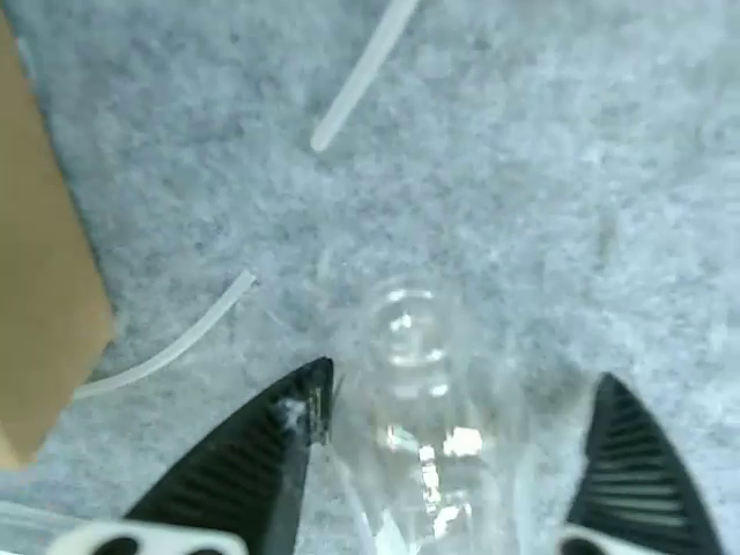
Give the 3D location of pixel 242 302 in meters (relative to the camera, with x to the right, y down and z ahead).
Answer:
(-0.032, 0.005, 0.118)

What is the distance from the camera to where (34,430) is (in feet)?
0.303

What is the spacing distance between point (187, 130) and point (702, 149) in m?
0.091

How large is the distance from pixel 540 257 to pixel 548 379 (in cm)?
3.5

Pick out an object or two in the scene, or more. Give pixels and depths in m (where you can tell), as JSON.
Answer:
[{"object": "box wall", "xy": [46, 289], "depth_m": 0.096}, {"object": "clear bare bottle", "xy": [407, 335]}]

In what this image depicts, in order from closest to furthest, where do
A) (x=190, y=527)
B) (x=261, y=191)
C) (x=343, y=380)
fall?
(x=190, y=527), (x=261, y=191), (x=343, y=380)

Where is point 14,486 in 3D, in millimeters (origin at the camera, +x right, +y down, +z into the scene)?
(-120, 68, 169)

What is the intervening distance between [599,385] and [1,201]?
0.118 meters

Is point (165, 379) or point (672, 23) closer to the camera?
point (672, 23)

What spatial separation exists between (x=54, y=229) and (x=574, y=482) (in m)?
0.139

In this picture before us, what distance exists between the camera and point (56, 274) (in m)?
0.098

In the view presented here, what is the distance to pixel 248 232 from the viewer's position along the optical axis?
10.7 centimetres

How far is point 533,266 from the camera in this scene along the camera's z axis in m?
0.107

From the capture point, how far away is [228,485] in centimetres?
8.7

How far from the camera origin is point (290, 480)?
0.095 m

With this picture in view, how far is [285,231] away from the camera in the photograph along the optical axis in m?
0.106

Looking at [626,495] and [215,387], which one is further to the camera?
[215,387]

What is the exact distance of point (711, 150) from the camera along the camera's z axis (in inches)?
3.57
